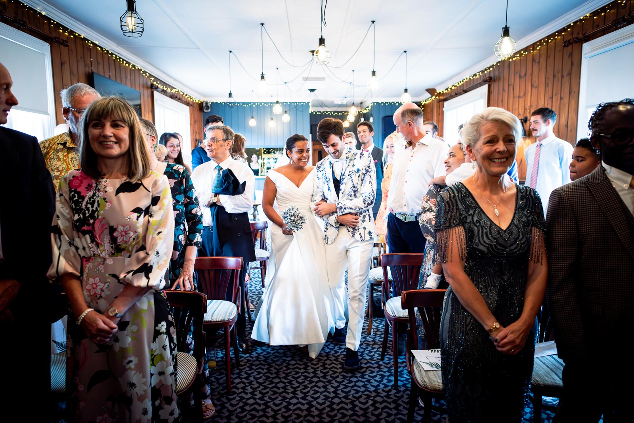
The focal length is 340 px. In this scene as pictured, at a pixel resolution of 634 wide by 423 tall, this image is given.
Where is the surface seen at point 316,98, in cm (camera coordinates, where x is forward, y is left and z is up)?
(1257, 4, 417)

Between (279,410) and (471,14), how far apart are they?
600cm

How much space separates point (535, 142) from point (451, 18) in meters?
2.40

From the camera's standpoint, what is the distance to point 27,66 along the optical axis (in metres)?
4.55

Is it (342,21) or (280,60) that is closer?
(342,21)

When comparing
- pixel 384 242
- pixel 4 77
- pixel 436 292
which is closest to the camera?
pixel 4 77

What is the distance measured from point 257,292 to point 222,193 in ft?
6.80

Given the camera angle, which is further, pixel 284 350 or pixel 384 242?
pixel 384 242

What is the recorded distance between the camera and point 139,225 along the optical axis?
1.38 metres

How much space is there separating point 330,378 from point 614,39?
5740 mm

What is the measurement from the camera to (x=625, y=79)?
459 centimetres

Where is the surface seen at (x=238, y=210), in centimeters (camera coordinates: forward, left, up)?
(309, 71, 1)

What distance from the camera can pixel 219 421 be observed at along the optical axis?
2.17 meters

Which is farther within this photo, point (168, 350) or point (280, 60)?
point (280, 60)

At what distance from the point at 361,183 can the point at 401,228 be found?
75cm

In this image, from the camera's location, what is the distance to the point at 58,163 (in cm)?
209

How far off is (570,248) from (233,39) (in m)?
6.54

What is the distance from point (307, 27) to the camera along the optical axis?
19.1ft

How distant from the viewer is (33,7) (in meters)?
4.61

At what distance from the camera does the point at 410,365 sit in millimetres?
1898

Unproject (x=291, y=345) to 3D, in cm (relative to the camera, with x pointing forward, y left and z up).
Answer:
(322, 24, -127)

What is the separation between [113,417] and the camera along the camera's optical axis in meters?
1.37

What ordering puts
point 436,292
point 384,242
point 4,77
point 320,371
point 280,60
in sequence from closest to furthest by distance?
point 4,77 → point 436,292 → point 320,371 → point 384,242 → point 280,60
